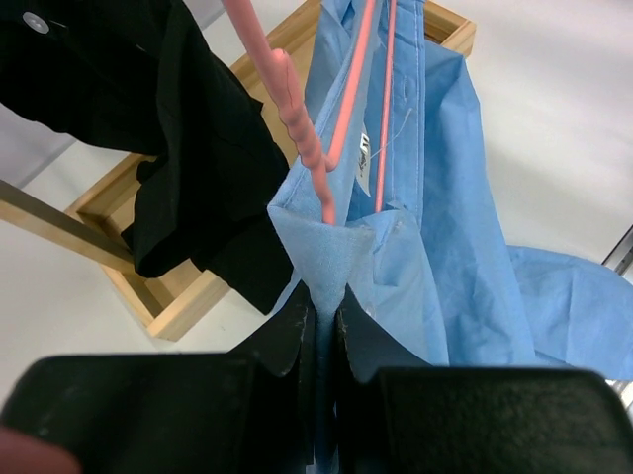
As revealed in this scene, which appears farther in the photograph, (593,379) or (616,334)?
(616,334)

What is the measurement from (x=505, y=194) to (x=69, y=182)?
0.641 m

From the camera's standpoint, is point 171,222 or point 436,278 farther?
point 436,278

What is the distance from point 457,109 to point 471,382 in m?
0.381

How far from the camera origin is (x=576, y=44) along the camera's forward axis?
1.743 ft

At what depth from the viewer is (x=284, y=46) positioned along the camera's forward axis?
1.949 feet

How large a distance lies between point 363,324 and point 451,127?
322mm

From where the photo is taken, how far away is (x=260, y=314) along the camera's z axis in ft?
1.546

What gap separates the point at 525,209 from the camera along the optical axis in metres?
0.460

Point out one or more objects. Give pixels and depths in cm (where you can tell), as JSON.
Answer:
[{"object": "hook", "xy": [297, 128]}, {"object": "shirt", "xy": [444, 197], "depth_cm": 37.2}]

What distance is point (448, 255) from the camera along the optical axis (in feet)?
1.216

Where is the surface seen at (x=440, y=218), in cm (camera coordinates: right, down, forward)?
(11.5, -1.8, 37.3)

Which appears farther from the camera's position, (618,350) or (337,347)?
(618,350)

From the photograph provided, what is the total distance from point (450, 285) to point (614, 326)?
167mm

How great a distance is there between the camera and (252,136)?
262mm

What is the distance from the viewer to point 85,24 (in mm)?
216

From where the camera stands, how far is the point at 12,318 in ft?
1.747

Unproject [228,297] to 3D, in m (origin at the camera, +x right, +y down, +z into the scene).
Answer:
(-0.117, 0.076, 0.486)
